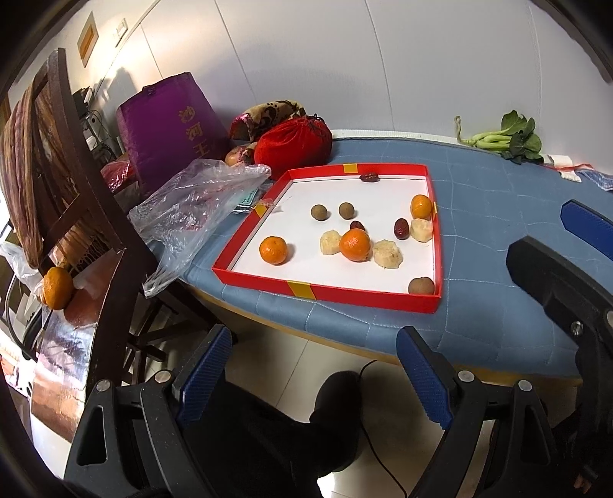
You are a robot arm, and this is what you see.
is the red tray at x=326, y=294 nearer to camera compared to the spot at pixel x=356, y=164
True or false? -> True.
Is the quilted blue bench at x=479, y=314 more distant from the camera than 40 centimeters? True or false? -> False.
Out of the spot at pixel x=510, y=278 and the spot at pixel x=390, y=444, which is closer in? Answer in a sentence. -> Of the spot at pixel x=510, y=278 and the spot at pixel x=390, y=444, the shallower in depth is the spot at pixel x=510, y=278.
Of the spot at pixel x=397, y=288 and the spot at pixel x=297, y=389, is the latter farther from the camera? True or false? -> True.
Can you tell if the spot at pixel x=325, y=367 is more than 30 centimeters away from the camera? True or false? -> True.
What depth would a depth sensor at the camera report for the spot at pixel x=284, y=313? Answer in cm. Answer in a sentence. -> The spot at pixel x=284, y=313 sits 25.3 centimeters from the camera.
Based on this photo, what's the distance between the red tray at x=326, y=294 and the spot at pixel x=356, y=164? Answer in cm. Answer in a sentence. -> As the crow flies, the red tray at x=326, y=294 to the spot at pixel x=356, y=164 is 25.6 centimeters.
What distance separates the spot at pixel x=284, y=313 from the quilted blue bench at x=479, y=314? Answer in cm. Answer in a sentence. -> The straight-line distance between the spot at pixel x=284, y=313 and the quilted blue bench at x=479, y=314 is 20.3 centimeters.
